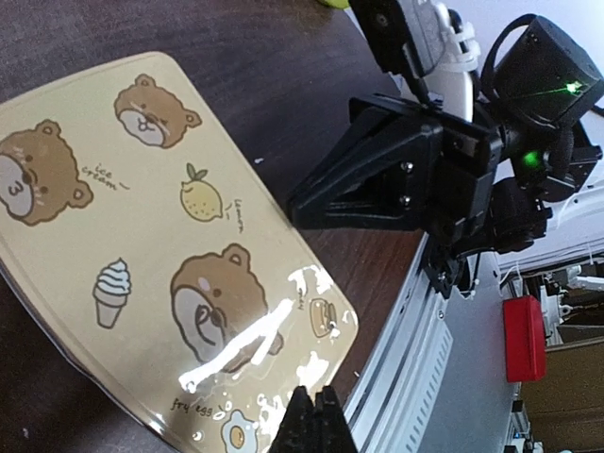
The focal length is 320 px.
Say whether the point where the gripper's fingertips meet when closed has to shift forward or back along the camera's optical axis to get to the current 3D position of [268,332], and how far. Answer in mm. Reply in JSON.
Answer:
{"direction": "forward", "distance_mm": 43}

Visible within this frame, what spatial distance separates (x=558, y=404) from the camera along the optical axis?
1671 mm

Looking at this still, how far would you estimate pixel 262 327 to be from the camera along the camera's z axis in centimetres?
13.5

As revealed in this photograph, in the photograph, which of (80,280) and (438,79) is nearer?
(80,280)

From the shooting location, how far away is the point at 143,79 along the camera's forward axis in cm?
11.6

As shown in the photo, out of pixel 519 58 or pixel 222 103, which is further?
pixel 222 103

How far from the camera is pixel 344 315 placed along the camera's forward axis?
0.171 m

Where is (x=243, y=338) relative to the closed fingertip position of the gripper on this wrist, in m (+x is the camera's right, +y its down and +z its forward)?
(-0.029, -0.010, 0.034)

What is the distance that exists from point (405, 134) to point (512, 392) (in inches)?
27.46

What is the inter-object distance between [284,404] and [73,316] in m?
0.097

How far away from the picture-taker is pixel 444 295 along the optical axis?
0.369 meters

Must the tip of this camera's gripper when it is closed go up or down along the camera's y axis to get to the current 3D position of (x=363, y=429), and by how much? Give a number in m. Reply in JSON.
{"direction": "down", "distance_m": 0.107}

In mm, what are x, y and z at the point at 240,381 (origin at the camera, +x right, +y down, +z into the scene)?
(-29, 60, 120)

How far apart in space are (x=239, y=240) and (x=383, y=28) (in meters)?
0.120

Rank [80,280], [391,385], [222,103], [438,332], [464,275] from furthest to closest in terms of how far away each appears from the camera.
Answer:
[464,275] > [438,332] > [391,385] > [222,103] > [80,280]

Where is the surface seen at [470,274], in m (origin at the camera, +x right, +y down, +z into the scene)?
(0.243, 0.058, 0.437)

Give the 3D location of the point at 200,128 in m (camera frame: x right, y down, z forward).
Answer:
(-0.050, -0.049, 0.133)

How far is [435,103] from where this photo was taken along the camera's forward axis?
161 millimetres

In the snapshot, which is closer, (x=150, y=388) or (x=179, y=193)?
(x=150, y=388)

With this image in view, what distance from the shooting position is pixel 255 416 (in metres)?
0.119

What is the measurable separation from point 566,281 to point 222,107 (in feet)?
4.209

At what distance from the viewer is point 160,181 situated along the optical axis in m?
0.115

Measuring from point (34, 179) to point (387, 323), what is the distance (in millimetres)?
282

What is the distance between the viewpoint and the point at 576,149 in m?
0.190

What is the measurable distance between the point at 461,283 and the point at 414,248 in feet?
0.414

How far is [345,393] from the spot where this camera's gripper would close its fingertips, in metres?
0.153

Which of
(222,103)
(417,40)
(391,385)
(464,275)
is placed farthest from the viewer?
(464,275)
